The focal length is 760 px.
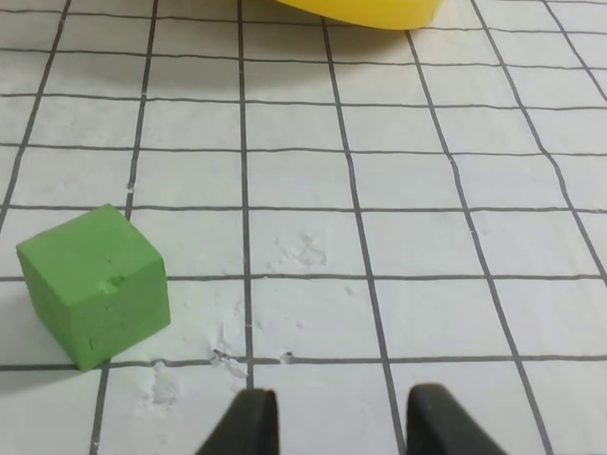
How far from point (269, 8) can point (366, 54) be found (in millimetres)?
70

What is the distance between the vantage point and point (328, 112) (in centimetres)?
37.1

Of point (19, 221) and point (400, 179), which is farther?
point (400, 179)

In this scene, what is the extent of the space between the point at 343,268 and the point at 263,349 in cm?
5.0

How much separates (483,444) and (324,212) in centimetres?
22.6

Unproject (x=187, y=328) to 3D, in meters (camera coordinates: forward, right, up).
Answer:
(0.267, -0.041, -0.035)

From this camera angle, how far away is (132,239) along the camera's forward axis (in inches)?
9.78

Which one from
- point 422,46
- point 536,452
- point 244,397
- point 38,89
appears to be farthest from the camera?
point 422,46

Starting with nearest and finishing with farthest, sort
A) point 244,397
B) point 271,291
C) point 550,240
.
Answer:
point 244,397 → point 271,291 → point 550,240

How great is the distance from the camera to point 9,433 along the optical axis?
23.3 cm

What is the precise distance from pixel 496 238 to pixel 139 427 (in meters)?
0.162

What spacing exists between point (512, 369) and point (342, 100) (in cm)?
17.1

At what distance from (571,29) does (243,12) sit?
7.54 inches

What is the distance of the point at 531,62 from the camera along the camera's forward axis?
0.418 metres

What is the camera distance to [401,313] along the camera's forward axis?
0.278 meters

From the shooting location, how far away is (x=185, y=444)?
23.4cm

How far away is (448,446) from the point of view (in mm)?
93

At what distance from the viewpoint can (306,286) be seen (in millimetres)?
285

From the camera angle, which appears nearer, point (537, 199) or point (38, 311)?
point (38, 311)

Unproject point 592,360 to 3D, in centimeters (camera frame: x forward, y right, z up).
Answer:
(26.8, 10.2, -4.7)

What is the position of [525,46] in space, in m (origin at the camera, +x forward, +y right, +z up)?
(0.430, 0.125, 0.102)

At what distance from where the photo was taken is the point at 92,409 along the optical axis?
24.1 cm
